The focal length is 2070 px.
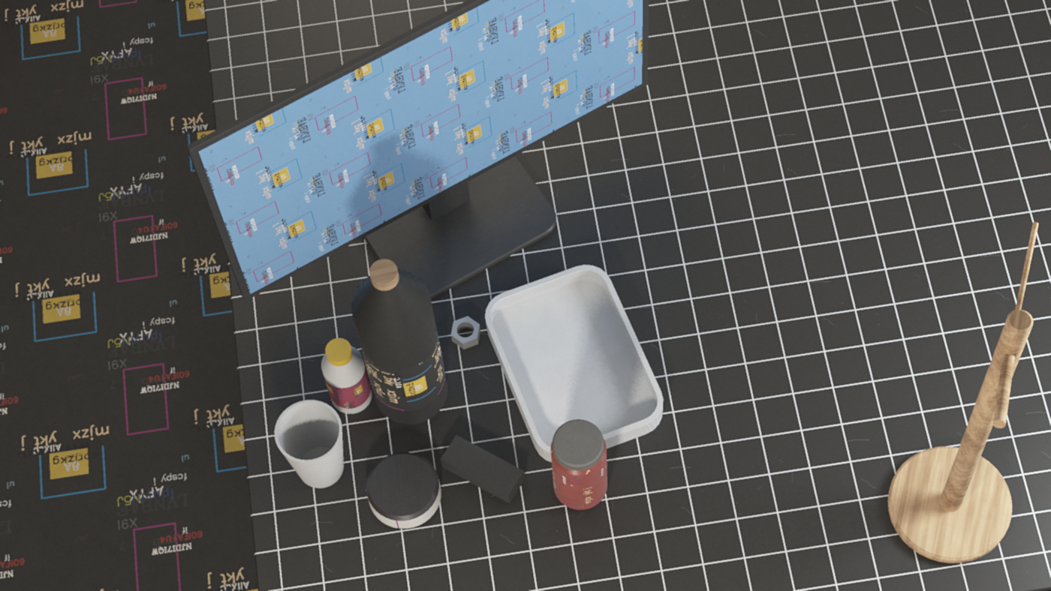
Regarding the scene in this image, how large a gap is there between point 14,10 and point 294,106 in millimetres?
1782

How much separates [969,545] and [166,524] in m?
1.464

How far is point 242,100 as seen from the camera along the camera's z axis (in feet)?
8.779

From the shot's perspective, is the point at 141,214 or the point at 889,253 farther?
the point at 141,214

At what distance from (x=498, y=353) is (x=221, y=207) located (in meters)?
0.401

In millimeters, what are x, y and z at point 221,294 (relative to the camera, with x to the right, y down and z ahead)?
(-516, -2, 3513)

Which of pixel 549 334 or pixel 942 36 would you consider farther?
pixel 942 36

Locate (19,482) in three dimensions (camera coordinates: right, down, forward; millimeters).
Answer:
(-826, 305, 3374)

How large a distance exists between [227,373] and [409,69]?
1307mm

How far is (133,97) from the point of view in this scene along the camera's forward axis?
370.0 centimetres

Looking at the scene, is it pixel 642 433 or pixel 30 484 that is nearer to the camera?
pixel 642 433

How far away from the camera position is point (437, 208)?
2553 mm

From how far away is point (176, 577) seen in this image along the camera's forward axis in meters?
3.288

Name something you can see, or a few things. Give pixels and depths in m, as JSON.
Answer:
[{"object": "block", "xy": [483, 469], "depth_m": 2.402}, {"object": "cup", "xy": [311, 442], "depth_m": 2.435}]

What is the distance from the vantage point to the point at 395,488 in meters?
2.386

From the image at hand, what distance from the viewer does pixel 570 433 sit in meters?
2.301

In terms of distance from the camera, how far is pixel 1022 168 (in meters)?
2.579

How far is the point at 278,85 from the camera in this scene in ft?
8.805
